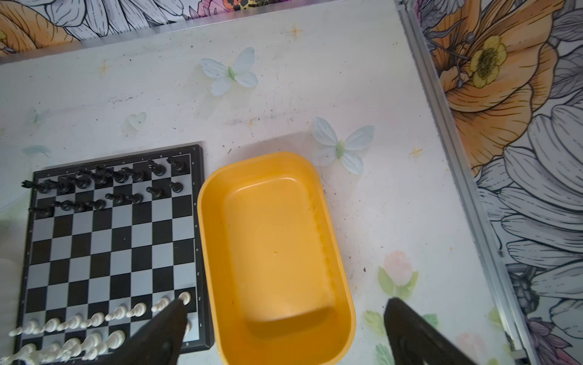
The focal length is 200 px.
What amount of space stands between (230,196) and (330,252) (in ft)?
0.574

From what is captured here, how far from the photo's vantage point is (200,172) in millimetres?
332

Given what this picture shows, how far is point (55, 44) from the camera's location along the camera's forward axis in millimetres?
439

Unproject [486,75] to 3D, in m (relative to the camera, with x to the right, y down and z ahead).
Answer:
(0.320, -0.176, 0.327)

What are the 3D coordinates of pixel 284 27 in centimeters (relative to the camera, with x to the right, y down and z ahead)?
(-0.2, -30.3, 40.2)

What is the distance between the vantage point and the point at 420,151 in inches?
13.34

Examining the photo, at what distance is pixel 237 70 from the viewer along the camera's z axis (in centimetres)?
38.6

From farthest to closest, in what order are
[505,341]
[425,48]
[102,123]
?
[425,48]
[102,123]
[505,341]

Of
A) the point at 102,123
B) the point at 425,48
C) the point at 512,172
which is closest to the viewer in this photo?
the point at 512,172

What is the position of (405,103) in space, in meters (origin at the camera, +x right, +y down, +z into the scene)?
(0.209, -0.145, 0.357)

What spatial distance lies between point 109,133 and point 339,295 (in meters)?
0.463

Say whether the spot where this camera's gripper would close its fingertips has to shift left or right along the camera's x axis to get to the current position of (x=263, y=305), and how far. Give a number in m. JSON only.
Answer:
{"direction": "left", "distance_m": 0.031}

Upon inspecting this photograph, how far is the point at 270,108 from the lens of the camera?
366 millimetres

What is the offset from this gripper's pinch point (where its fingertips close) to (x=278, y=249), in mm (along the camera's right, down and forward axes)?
(-10, 30, 217)

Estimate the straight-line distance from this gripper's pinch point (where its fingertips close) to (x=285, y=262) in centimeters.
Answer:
21.9

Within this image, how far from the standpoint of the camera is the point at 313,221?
1.039ft

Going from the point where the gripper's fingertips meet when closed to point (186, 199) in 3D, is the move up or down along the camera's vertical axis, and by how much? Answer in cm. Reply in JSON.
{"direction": "up", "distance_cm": 4.1}

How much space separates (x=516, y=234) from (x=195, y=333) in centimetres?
50.0

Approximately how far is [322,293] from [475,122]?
0.379m

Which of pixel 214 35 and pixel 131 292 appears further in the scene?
pixel 214 35

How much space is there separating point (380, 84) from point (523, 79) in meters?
0.182

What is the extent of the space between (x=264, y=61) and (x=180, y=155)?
225 millimetres

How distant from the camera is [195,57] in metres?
0.396

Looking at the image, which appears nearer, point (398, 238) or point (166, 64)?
point (398, 238)

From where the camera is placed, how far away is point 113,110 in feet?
1.247

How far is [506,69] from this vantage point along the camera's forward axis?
0.980ft

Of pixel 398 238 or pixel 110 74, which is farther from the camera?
pixel 110 74
